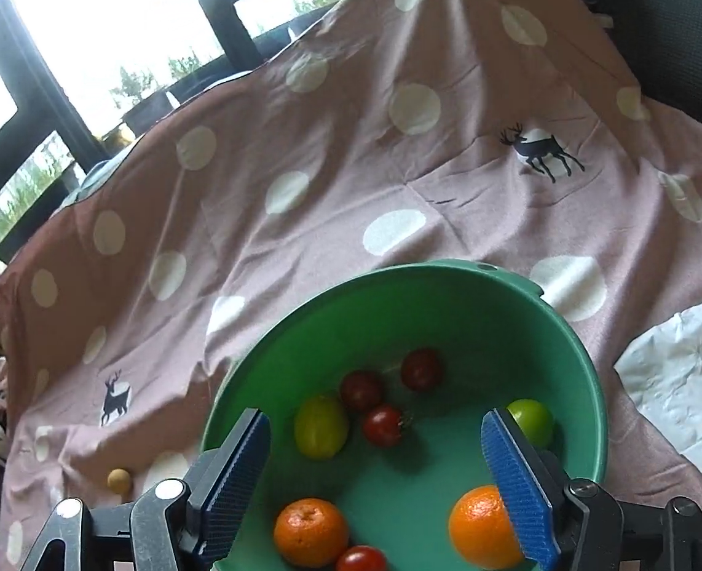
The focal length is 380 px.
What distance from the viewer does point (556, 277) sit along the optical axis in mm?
261

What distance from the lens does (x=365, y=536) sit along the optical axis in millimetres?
187

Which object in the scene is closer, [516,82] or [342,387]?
[342,387]

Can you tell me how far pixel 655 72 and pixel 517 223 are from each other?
35.3cm

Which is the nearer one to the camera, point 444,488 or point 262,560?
point 262,560

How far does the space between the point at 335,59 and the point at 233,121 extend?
0.567 feet

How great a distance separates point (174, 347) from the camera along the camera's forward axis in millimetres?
399

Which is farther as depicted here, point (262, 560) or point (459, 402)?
point (459, 402)

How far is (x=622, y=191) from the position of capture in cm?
30.5

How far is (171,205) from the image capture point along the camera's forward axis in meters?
0.506

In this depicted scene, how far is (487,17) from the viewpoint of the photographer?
0.365 meters

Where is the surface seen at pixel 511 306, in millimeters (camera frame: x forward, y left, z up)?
(183, -82, -10)

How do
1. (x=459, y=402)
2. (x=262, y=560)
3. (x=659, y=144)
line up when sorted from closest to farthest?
(x=262, y=560) → (x=459, y=402) → (x=659, y=144)

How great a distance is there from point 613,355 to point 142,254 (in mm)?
583

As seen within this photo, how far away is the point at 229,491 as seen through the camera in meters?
0.080

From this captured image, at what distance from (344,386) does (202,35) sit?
3.975 feet

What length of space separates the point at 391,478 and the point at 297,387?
3.33 inches

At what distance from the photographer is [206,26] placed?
0.929m

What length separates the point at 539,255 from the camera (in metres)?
0.282

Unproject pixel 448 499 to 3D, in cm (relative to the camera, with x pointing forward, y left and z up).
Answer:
(18.5, -5.4, -12.0)

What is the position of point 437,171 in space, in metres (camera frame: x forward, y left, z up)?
(0.417, -0.098, 0.132)

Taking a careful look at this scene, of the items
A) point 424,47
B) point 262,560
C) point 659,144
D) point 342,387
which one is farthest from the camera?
point 424,47

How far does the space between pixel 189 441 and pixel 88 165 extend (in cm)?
108.8
